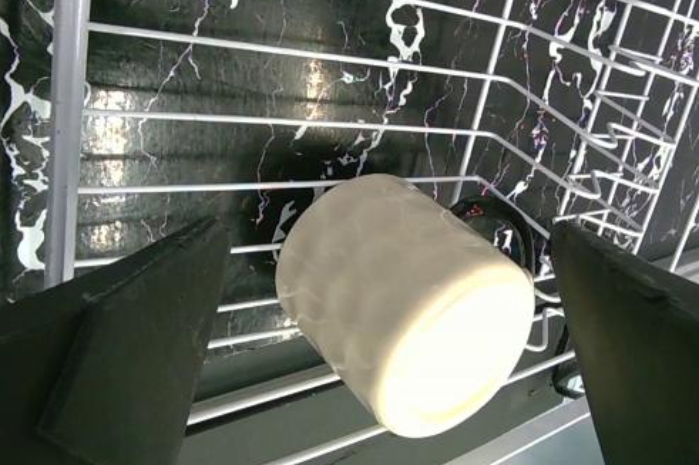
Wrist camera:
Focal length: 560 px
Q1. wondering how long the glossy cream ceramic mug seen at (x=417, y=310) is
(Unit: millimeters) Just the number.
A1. 112

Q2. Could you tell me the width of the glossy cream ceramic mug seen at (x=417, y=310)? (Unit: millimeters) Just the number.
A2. 76

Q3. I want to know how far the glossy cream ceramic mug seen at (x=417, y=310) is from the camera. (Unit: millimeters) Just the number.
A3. 192

